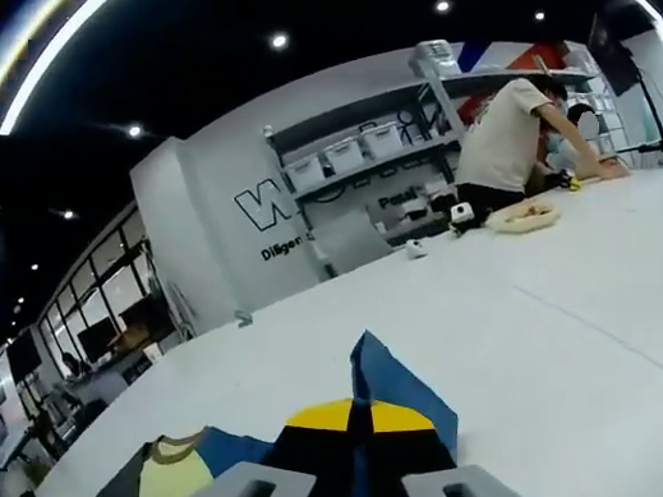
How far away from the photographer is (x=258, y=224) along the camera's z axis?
2.703 meters

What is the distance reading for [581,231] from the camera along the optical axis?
0.387 metres

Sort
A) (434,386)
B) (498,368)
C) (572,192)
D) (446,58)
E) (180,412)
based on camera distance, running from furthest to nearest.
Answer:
1. (446,58)
2. (572,192)
3. (180,412)
4. (434,386)
5. (498,368)

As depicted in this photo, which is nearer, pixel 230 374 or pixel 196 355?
pixel 230 374

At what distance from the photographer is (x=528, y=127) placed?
2.802ft

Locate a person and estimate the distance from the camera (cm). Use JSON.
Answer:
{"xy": [509, 129], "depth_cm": 88.9}

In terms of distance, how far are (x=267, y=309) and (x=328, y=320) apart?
46.1 cm

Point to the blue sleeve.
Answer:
(392, 386)

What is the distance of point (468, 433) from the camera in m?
0.159

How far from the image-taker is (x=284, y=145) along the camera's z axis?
7.805 ft

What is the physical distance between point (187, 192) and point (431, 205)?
229.4 cm

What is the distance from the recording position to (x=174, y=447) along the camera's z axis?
10.75 inches

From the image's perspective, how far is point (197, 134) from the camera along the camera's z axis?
2.623 metres

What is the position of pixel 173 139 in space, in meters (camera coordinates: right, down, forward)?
(-1.712, -1.211, 2.385)

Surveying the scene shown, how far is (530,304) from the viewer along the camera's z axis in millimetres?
283

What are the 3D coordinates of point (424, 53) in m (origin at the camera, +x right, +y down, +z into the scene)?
(0.796, -1.838, 1.899)

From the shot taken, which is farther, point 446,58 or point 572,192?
point 446,58

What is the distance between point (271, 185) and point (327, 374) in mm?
2520

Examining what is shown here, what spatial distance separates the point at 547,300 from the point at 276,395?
409 mm
